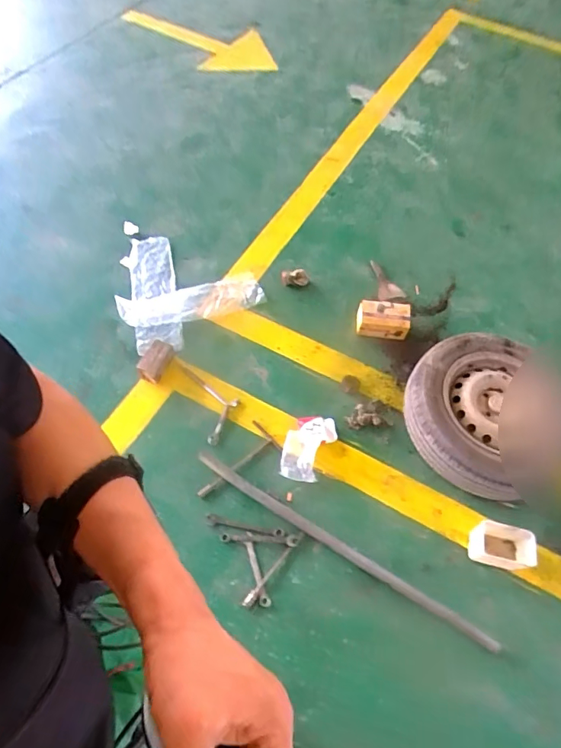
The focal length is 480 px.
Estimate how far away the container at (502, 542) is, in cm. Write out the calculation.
Endpoints: (468, 538), (537, 556)
Real size ≈ 20.7 cm
Size in the image = √((537 - 468)² + (556 - 538)²) = 71 px
Depth = focal length · real size / size in the image = 480 · 20.7 / 71 = 139.9 cm
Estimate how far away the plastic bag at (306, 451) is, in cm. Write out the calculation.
Endpoints: (321, 417), (290, 479)
Real size ≈ 22.0 cm
Size in the image = √((321 - 290)² + (479 - 417)²) = 69 px
Depth = focal length · real size / size in the image = 480 · 22.0 / 69 = 153.0 cm
